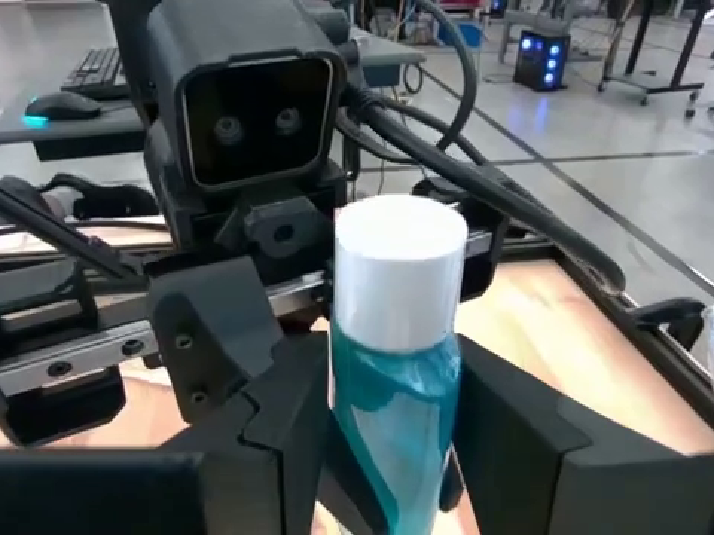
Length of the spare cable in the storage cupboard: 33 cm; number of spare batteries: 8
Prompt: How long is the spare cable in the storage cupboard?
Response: 33 cm

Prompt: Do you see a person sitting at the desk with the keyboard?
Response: No, nobody is there.

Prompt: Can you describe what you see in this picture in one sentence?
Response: A bottle is held between dark gripper fingers in front of black robotic equipment, with a wooden surface below and a lab-like room with a pale floor in the background.

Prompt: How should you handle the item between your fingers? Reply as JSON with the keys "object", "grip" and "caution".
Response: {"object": "bottle", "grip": "hold it firmly around the body without crushing it", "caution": "keep it upright and avoid knocking it against the nearby equipment"}

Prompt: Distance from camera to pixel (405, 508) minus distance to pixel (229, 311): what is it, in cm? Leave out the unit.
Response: -2.8

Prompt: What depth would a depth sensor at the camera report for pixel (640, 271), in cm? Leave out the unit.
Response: 212.2

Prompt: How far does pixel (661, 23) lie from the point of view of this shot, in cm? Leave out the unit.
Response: 483.9

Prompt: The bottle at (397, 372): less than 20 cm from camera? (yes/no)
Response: yes

